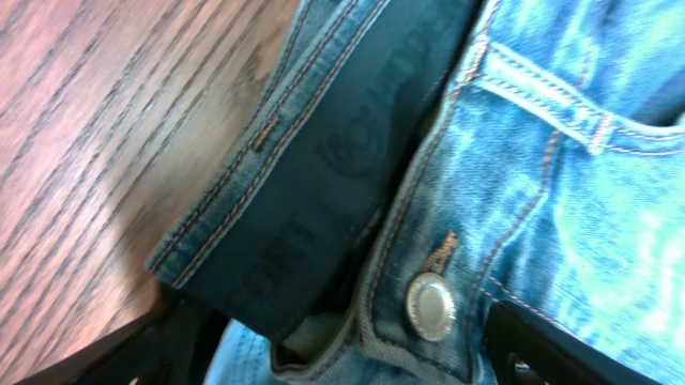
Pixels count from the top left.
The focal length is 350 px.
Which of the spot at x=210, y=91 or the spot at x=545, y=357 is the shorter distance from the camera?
The spot at x=545, y=357.
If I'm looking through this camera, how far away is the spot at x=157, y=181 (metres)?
Approx. 0.114m.
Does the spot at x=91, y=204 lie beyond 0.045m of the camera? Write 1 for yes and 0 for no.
1
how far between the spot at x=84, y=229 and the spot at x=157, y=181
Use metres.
Approx. 0.028m.
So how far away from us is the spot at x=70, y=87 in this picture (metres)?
Approx. 0.105m.
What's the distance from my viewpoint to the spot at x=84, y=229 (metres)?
Approx. 0.112m.
